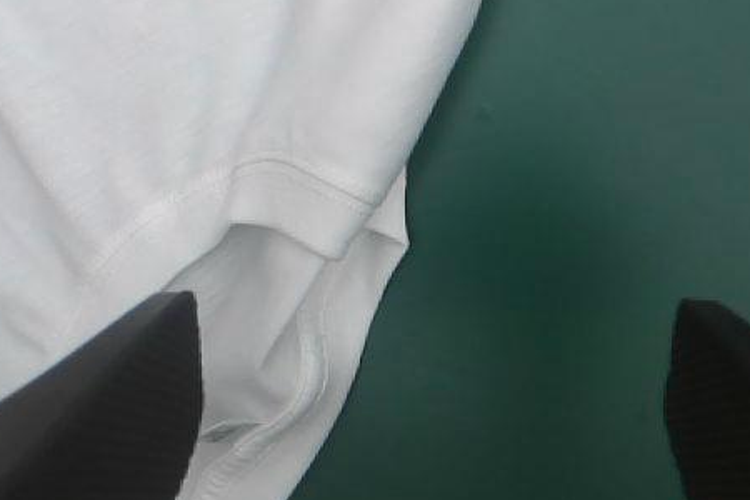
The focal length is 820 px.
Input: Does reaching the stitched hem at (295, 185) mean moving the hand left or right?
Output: left
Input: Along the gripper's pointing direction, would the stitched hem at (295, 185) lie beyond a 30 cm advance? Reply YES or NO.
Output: NO
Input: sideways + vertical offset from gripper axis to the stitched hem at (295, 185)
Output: left 4.4 cm, then down 3.4 cm
